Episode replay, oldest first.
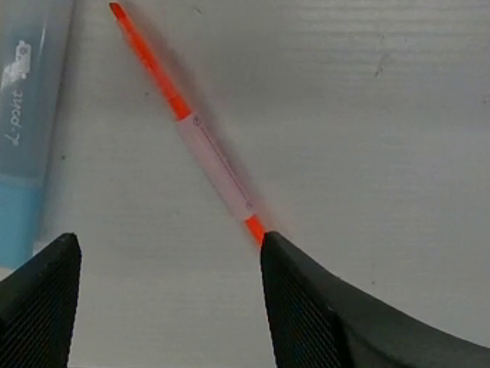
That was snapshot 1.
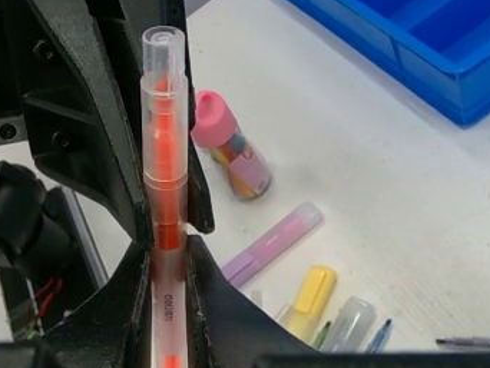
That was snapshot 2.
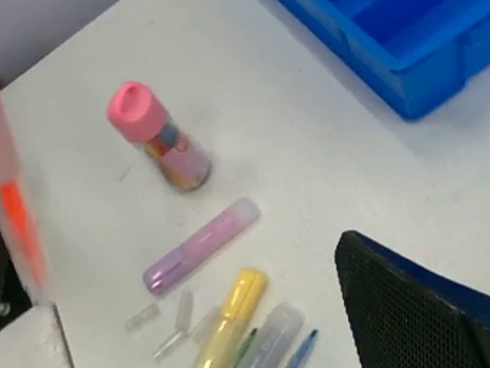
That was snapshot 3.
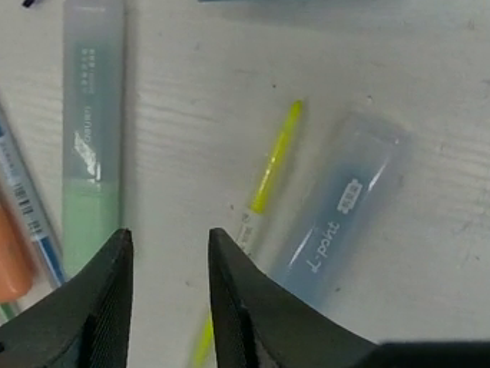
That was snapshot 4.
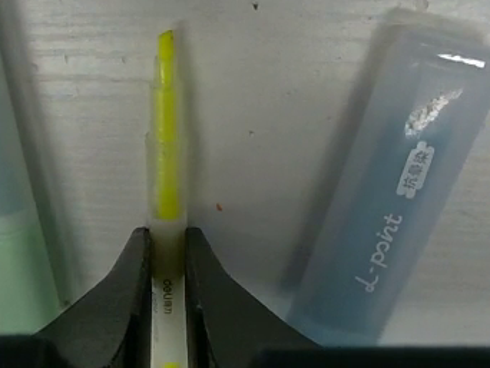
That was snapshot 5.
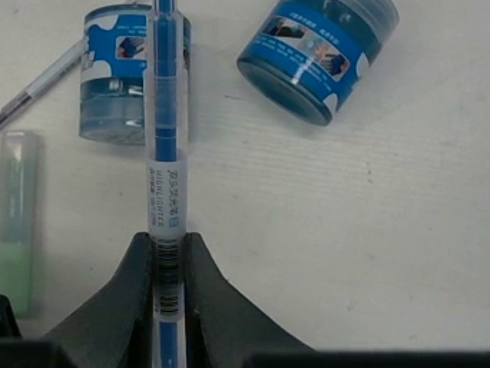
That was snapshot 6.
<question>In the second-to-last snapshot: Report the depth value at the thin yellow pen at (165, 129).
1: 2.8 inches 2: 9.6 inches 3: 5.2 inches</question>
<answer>3</answer>
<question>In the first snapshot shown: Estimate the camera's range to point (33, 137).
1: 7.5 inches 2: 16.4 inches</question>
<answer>1</answer>
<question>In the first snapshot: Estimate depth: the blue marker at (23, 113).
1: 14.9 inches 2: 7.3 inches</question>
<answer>2</answer>
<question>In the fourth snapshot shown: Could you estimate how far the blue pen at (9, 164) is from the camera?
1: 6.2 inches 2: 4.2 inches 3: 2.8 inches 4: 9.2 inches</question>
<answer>4</answer>
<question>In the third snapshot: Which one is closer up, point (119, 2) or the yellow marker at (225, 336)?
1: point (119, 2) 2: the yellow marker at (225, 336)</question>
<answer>2</answer>
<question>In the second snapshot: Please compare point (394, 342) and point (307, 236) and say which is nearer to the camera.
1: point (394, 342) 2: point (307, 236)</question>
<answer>1</answer>
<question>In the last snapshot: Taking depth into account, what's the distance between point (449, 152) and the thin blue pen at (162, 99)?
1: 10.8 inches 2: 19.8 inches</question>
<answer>1</answer>
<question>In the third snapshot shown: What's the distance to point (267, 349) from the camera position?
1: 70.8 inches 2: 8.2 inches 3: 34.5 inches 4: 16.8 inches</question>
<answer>4</answer>
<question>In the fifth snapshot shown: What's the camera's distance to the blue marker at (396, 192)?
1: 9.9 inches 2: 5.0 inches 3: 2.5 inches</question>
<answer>2</answer>
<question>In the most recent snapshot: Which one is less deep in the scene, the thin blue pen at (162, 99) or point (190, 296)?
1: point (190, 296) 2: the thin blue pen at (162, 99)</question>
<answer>1</answer>
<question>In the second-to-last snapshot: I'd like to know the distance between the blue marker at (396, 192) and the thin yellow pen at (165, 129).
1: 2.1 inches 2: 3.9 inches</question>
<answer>1</answer>
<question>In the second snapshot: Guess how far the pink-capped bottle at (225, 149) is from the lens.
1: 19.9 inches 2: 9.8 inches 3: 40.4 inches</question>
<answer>1</answer>
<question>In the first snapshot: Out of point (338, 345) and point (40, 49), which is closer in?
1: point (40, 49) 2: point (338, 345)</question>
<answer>2</answer>
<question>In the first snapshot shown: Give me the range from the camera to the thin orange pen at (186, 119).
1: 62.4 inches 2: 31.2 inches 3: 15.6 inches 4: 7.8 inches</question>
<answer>4</answer>
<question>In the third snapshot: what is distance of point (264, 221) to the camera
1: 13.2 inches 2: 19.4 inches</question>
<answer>2</answer>
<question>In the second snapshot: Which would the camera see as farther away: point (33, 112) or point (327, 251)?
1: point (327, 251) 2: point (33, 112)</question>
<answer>1</answer>
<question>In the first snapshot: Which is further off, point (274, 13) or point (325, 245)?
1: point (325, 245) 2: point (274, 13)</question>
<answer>1</answer>
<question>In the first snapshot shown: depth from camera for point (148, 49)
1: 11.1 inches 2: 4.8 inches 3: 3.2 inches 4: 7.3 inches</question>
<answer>4</answer>
